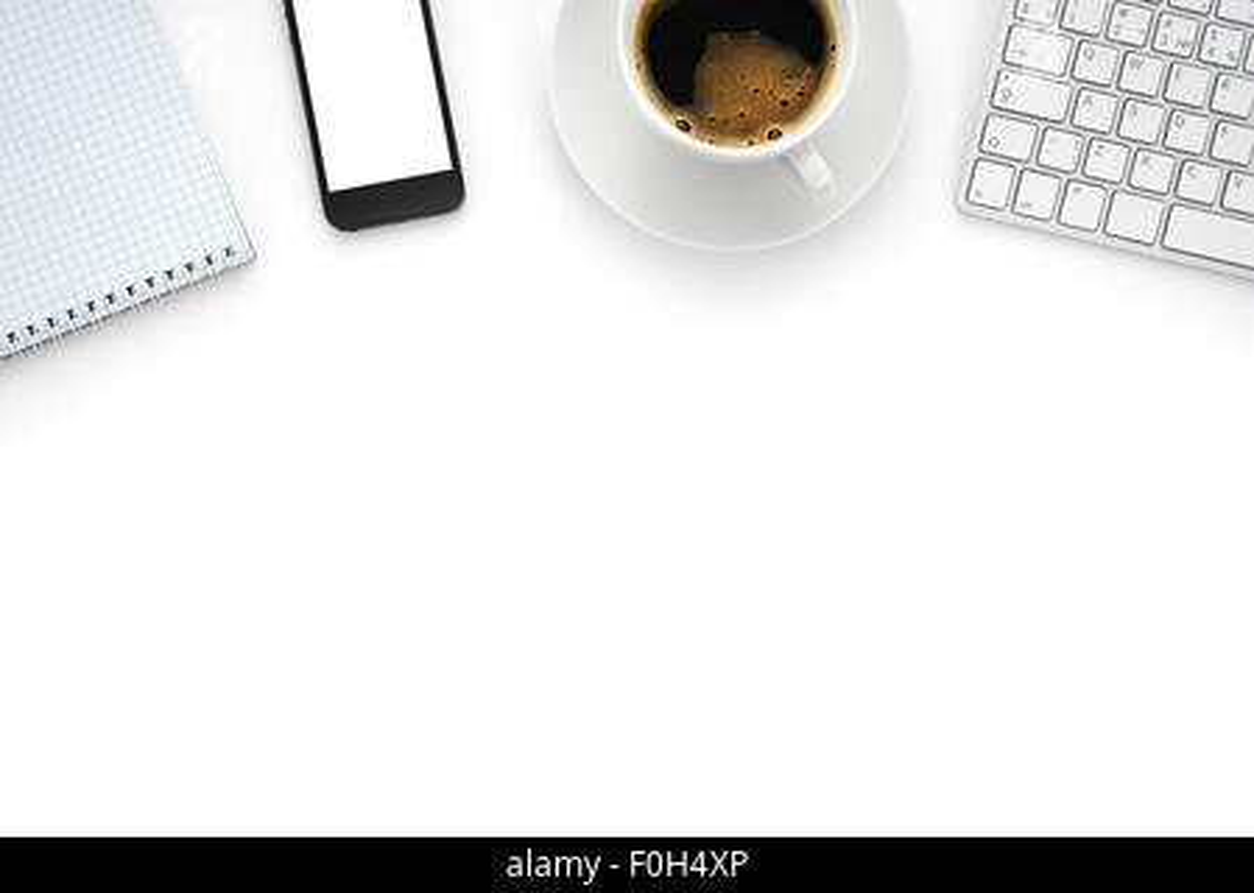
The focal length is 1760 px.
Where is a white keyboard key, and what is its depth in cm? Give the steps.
Location: (1031, 96)
Edge pixels: (995, 90), (1068, 104)
Span in the image = √((1068 - 995)² + (104 - 90)²) = 74 px
Physical span ≈ 2.9 cm
Distance = focal length × physical span / span in the image = 1760 × 2.9 / 74 = 69.0 cm
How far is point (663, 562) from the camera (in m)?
0.72
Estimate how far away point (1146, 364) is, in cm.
71.5
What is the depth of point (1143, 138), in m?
0.69
